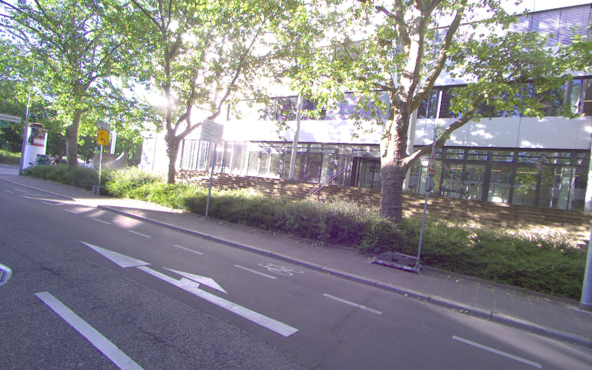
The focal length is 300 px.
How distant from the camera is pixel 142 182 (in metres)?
14.9

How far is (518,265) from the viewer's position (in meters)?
6.65

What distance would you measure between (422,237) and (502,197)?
1383cm

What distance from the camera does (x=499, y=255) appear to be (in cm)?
725

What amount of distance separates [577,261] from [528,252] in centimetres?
90

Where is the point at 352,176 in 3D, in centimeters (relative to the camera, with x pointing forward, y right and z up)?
(2274, 413, 123)

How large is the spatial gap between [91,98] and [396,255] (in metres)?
22.7

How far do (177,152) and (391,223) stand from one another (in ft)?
34.2

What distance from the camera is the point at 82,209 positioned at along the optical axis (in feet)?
36.0

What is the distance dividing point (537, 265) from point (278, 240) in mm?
6359

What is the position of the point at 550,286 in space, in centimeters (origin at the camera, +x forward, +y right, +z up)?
(630, 524, -185)

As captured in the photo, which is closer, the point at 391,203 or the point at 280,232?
the point at 391,203

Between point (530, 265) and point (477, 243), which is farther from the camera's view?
point (477, 243)

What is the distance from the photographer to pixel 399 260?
23.7 ft

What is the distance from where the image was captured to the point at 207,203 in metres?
12.0

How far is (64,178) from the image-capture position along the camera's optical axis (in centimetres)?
1827

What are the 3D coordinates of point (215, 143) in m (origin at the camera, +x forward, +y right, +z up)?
(11.24, -3.02, 1.76)

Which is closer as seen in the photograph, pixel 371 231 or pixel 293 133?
pixel 371 231

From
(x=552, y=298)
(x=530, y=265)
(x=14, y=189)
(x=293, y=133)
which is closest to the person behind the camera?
(x=552, y=298)

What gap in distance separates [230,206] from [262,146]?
1631 centimetres

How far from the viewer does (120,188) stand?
48.1ft

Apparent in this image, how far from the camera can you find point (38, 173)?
20.1m

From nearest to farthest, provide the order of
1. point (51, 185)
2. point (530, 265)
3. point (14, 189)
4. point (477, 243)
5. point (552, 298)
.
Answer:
point (552, 298) → point (530, 265) → point (477, 243) → point (14, 189) → point (51, 185)
